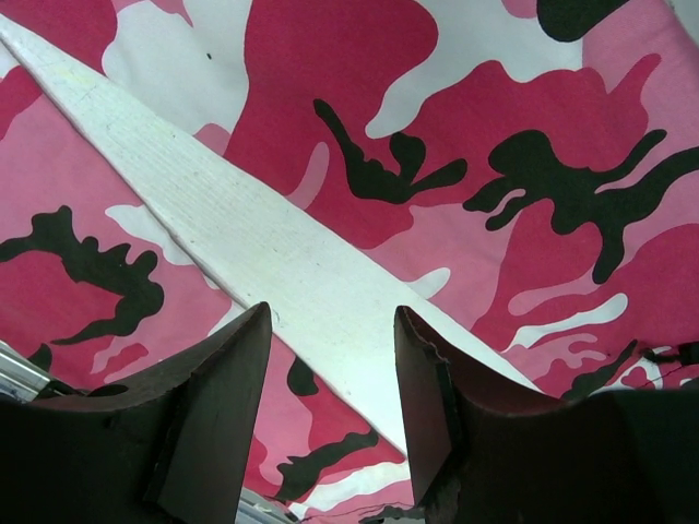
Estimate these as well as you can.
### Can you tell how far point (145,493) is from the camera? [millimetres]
64 mm.

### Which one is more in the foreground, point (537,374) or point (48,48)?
Point (48,48).

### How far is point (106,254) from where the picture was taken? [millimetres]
294 mm.

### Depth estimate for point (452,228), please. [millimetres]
255 mm.

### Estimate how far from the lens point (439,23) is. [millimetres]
194 mm.

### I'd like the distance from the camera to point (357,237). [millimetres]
266 mm.

